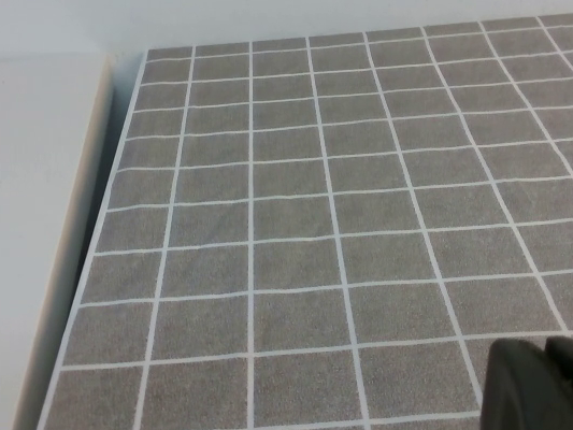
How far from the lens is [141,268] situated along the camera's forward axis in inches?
14.58

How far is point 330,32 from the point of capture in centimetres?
59.5

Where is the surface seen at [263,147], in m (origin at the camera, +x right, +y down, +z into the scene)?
(-0.016, -0.048, 0.459)

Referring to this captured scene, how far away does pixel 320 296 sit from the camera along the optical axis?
34.5 cm

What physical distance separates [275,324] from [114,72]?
362 mm

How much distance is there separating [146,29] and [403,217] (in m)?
0.320

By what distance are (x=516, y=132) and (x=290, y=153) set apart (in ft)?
0.514

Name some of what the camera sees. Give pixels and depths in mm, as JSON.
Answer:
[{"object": "white board", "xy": [5, 235], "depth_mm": 400}]

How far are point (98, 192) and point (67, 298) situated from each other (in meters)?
0.113

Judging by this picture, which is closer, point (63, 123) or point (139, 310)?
point (139, 310)

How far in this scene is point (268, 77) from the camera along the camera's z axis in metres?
0.540

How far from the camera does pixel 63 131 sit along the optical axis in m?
0.491

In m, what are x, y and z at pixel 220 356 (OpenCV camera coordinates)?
(-0.032, 0.069, 0.317)

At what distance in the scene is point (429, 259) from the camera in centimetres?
36.2

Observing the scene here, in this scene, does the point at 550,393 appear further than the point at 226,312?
No

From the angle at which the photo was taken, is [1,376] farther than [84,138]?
No

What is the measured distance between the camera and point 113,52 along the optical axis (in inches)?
23.40

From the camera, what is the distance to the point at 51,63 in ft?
1.912
